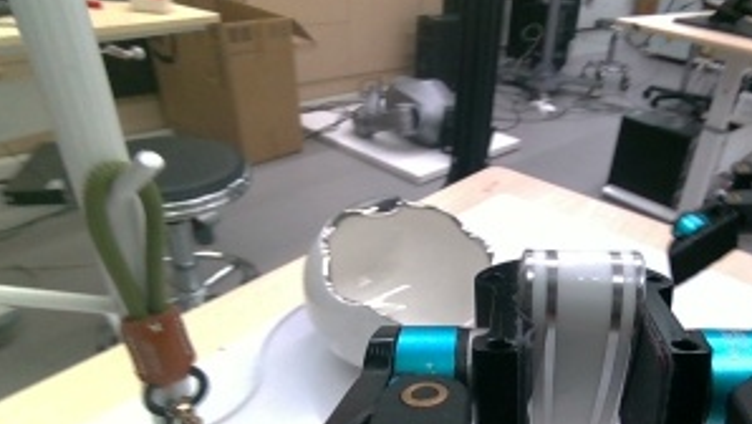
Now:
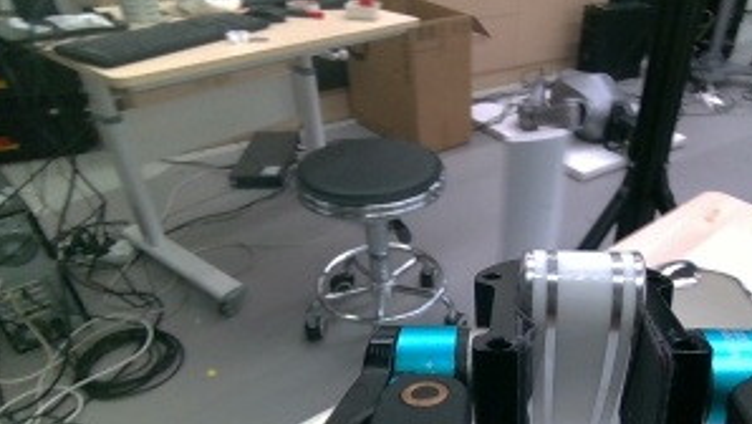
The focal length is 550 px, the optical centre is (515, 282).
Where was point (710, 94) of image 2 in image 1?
[543, 102]
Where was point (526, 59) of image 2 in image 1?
[361, 68]
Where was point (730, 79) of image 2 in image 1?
[562, 88]
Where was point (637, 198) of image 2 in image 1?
hidden
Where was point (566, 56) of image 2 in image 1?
[404, 66]
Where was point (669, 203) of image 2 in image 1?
hidden
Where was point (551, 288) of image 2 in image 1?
moved
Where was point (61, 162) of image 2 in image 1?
out of view
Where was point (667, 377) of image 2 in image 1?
on the gripper
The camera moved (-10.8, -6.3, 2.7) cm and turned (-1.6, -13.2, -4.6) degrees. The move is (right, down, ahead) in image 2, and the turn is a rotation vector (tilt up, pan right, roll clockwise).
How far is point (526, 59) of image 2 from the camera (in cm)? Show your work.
Match in image 1: (361, 68)
Lens distortion: small
Corrected for the turn = (361, 68) rotated by (1.6, 13.2, 4.6) degrees = (508, 51)
Disparity in x = 508 - 526 = -18 px
Pixels from centre = 508 - 515 = -7 px
Depth = (focal length · move right - pixels from centre · move ahead) / disparity = (550 · (-10.8) - (-7) · 2.7) / (-18) = (-5940 - (-18.9)) / (-18) = -5921.1 / (-18) = 329.0 cm
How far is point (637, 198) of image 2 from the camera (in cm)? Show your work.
Match in image 1: hidden, so can't triangulate
Depth ≈ 153.2 cm
